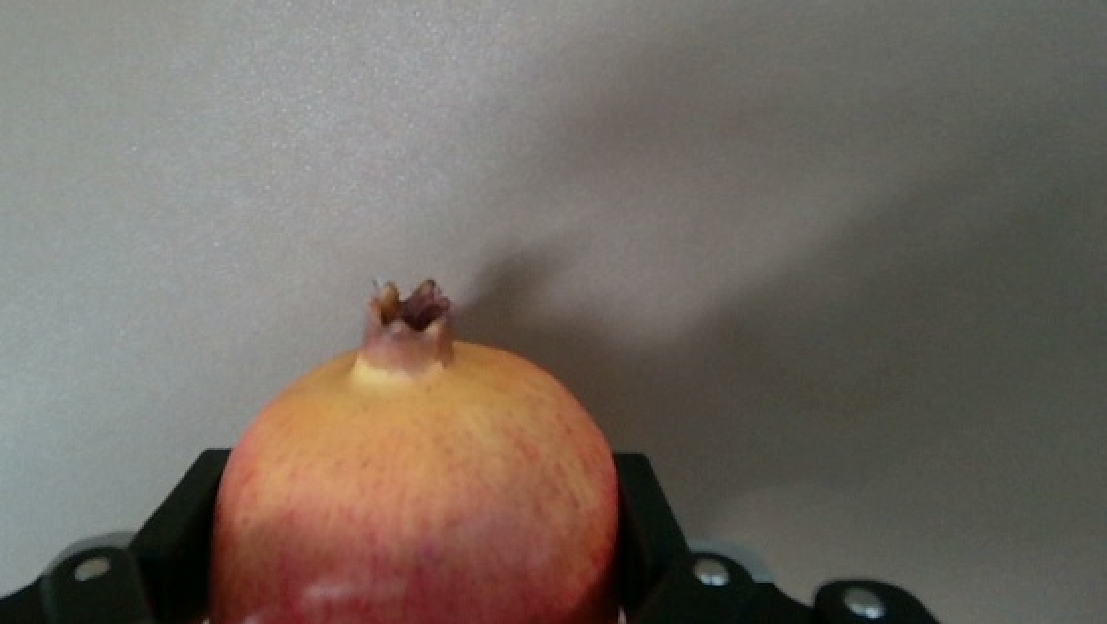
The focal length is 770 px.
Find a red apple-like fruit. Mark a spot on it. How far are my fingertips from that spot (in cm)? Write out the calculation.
Where the fingertips would meet: at (430, 482), depth ≈ 16.4 cm
Red apple-like fruit: at (417, 522), depth ≈ 10.8 cm
Forward = object depth - fingertip depth = 10.8 - 16.4 = -5.6 cm
Right of the fingertips ≈ 0.2 cm
Down from the fingertips ≈ -1.5 cm
Distance = sqrt(forward^2 + right^2 + down^2) = sqrt((-5.6)^2 + 0.2^2 + (-1.5)^2) = 5.8 cm
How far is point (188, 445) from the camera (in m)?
0.19
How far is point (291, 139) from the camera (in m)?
0.17
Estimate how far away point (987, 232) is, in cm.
14.6
